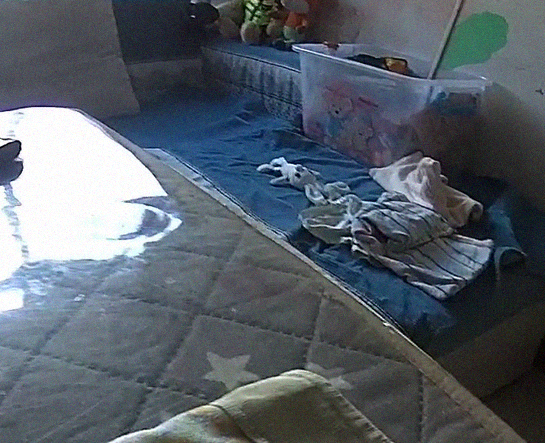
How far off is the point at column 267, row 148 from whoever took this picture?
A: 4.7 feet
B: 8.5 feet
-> A
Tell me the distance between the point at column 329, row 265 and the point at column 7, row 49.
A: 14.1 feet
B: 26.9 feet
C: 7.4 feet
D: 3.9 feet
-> D
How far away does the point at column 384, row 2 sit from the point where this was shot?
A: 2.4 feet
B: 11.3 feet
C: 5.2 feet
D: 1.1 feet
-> C
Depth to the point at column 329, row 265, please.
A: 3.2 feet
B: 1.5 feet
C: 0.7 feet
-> A
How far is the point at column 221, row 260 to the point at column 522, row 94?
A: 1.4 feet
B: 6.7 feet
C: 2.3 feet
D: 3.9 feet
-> D
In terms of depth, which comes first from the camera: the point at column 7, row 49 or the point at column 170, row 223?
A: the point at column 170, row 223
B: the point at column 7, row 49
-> A
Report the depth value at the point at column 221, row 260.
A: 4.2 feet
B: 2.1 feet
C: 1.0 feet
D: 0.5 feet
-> C
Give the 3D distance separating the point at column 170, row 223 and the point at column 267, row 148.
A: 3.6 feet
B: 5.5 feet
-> A
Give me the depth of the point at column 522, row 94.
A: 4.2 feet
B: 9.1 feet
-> A
